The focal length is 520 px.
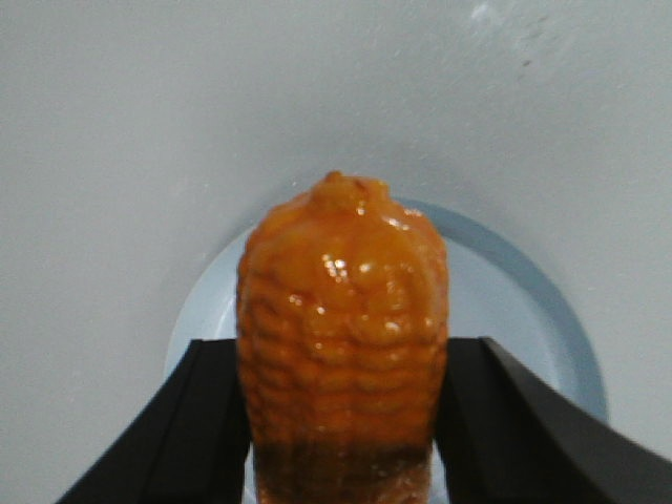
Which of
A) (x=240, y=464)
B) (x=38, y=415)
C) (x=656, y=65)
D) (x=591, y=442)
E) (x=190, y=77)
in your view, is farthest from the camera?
(x=38, y=415)

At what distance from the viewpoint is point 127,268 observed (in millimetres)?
256

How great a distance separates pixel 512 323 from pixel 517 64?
0.111 metres

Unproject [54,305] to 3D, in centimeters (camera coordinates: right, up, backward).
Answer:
(-14.1, -3.3, -26.4)

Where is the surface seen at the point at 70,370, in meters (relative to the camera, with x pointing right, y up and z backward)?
(-0.132, -0.066, -0.264)

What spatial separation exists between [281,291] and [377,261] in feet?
0.055

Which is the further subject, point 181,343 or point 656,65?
point 181,343

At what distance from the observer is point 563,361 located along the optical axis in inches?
8.70

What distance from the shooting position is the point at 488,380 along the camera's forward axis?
0.098m

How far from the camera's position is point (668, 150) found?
214 millimetres

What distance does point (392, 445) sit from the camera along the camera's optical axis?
0.308ft

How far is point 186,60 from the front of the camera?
0.248 m

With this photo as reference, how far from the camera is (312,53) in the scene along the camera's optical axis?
238mm

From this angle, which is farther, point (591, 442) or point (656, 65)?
point (656, 65)

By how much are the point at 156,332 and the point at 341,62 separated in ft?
0.512

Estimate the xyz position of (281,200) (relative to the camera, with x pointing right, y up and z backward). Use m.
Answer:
(-0.024, 0.019, -0.242)

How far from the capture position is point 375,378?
88mm

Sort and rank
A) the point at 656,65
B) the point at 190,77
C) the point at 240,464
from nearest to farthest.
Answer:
the point at 240,464, the point at 656,65, the point at 190,77

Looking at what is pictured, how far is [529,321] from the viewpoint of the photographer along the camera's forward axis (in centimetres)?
22.3

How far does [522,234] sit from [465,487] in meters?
0.157

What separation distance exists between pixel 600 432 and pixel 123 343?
0.232 metres

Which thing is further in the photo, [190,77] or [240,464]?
[190,77]

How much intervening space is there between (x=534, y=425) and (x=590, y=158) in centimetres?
16.9
